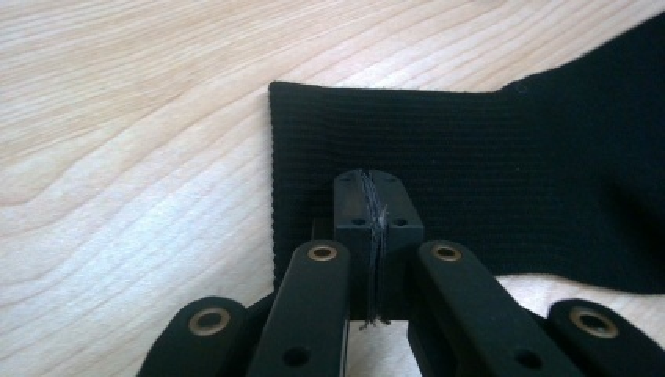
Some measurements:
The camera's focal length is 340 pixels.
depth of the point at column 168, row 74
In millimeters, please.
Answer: Approximately 130 millimeters
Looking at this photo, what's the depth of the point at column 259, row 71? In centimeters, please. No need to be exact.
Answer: Approximately 14 centimeters
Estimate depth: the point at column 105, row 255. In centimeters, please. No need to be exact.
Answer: Approximately 10 centimeters
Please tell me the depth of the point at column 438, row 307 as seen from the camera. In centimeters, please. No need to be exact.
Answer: Approximately 6 centimeters
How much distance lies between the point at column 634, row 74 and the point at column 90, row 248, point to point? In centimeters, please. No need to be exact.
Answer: Approximately 23 centimeters
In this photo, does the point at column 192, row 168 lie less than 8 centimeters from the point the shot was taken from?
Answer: No
